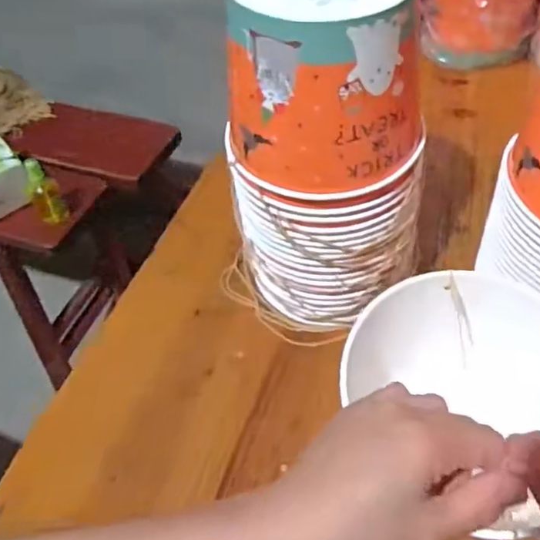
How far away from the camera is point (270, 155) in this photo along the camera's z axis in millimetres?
394

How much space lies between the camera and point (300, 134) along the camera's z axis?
363 mm

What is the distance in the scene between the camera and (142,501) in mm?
459

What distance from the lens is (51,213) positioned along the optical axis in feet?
3.067

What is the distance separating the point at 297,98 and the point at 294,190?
7.7 centimetres

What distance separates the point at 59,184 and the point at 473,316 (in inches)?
29.06

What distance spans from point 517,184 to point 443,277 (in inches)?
3.98

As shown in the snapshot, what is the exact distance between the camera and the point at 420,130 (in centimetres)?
42.4

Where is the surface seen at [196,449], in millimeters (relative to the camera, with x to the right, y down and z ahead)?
(-54, 136, 480)

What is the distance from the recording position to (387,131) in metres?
0.375

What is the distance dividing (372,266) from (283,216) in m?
0.101

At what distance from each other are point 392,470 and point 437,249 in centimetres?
33.6

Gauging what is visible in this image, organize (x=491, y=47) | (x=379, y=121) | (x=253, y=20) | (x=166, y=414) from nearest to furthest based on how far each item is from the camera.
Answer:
(x=253, y=20), (x=379, y=121), (x=166, y=414), (x=491, y=47)

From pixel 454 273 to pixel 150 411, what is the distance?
266 millimetres

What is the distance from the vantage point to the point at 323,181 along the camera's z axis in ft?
1.290

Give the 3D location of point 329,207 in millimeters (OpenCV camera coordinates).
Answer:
(47, -50, 417)

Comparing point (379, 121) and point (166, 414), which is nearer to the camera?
point (379, 121)

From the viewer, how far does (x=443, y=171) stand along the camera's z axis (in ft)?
2.061

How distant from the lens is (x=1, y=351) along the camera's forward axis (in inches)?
67.08

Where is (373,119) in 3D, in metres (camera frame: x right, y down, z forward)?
(0.072, -0.104, 0.362)

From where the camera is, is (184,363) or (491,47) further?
(491,47)

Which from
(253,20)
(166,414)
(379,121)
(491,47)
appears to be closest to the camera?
(253,20)
